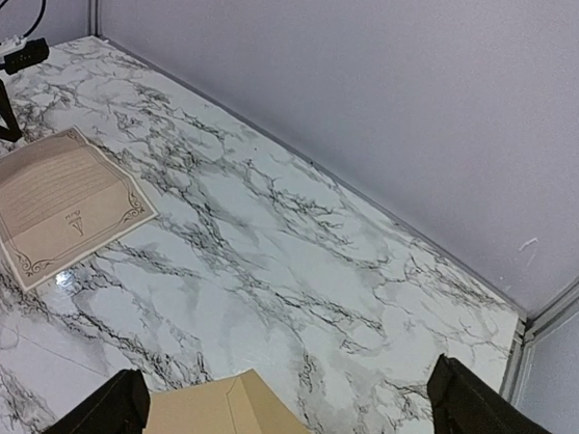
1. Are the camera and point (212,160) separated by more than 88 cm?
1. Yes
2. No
2
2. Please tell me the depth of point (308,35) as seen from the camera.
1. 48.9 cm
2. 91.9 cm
1
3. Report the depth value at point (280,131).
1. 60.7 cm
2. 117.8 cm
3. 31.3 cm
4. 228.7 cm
1
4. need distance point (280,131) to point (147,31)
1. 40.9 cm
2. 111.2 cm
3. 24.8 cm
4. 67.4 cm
1
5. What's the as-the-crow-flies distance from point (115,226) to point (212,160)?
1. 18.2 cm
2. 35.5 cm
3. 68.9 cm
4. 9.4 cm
1
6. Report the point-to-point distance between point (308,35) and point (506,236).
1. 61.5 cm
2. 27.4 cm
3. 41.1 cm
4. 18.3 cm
3
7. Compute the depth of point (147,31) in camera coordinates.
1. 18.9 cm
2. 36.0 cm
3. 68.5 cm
3
